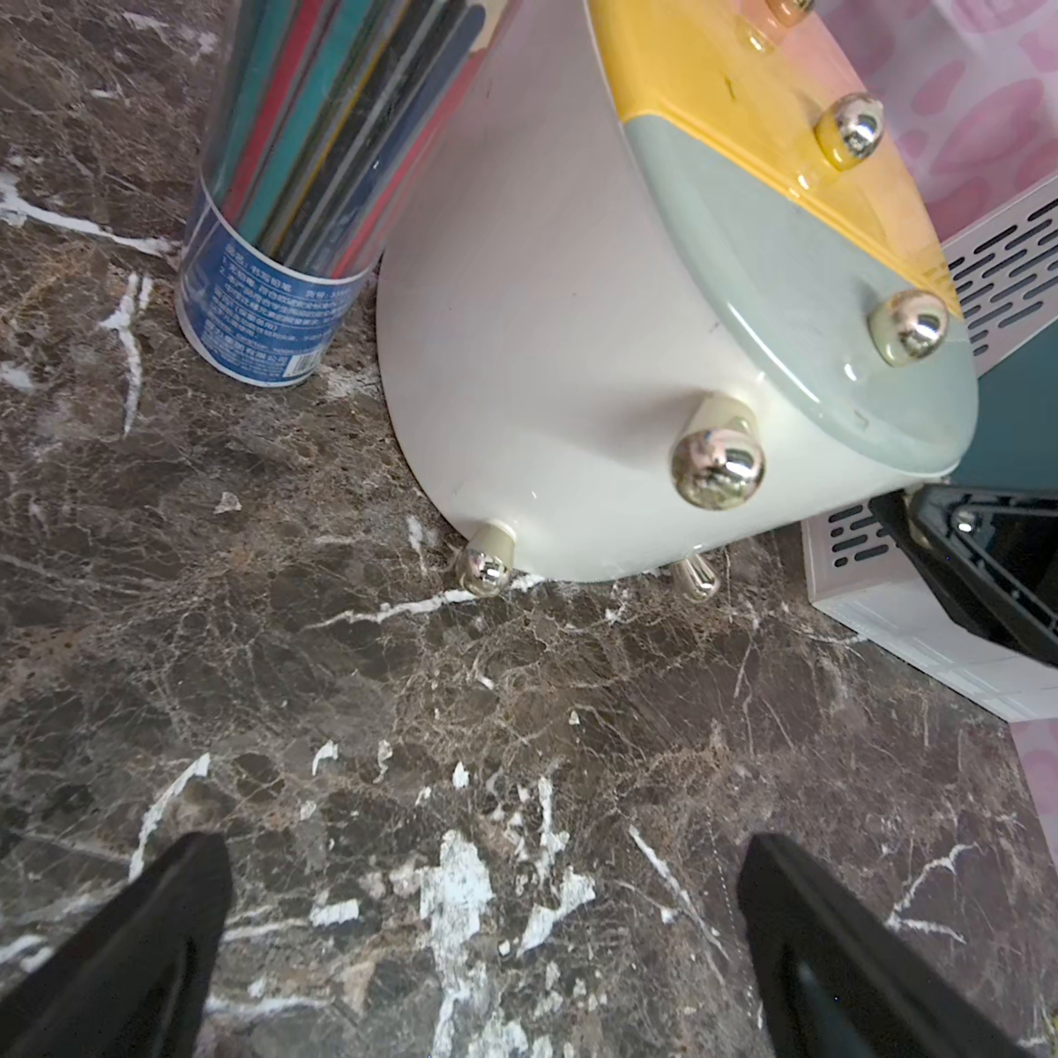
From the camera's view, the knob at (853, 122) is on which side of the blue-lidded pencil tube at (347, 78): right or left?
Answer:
Right
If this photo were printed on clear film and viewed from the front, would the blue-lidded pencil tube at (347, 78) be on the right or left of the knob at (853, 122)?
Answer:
Left
